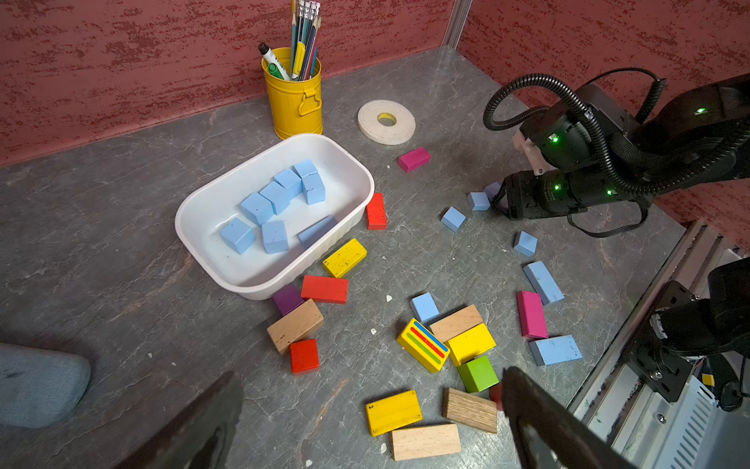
Suppose a detector swapped the horizontal pixel positions of the plain wooden block at x=423, y=442 and the small red cube at x=306, y=362, with x growing rightward. Would the x-value it gives the plain wooden block at x=423, y=442 be too small or too large?
Answer:
Too small
If I exchange the positions of the small red cube at x=306, y=362 and the plain wooden block at x=423, y=442, which way does the plain wooden block at x=423, y=442 travel in this photo, right or left?
Answer:
Left
If you cropped rows off the bottom of the photo one at a time, which of the small red cube at x=306, y=362 or the plain wooden block at x=423, y=442 would disappear first?
Answer:
The plain wooden block
Taking image rows numbered from the top, is the row of the small red cube at x=306, y=362 minus the row of the plain wooden block at x=423, y=442 positive or negative?
Answer:
Negative
